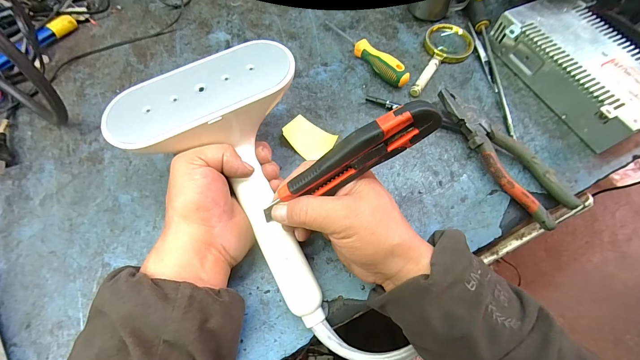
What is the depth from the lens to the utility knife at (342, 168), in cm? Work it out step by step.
Opposite edges: (264, 213), (435, 106)
Physical span across the line of sight ≈ 16.4 cm
Apparent span = √((435 - 264)² + (213 - 106)²) = 202 px
Focal length ≈ 300 px
Depth = focal length × physical span / apparent span = 300 × 16.4 / 202 = 24.4 cm
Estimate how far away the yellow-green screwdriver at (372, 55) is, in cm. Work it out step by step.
Opposite edges: (325, 22), (408, 81)
Physical span across the line of sight ≈ 13.9 cm
Apparent span = √((408 - 325)² + (81 - 22)²) = 102 px
Depth = focal length × physical span / apparent span = 300 × 13.9 / 102 = 40.9 cm
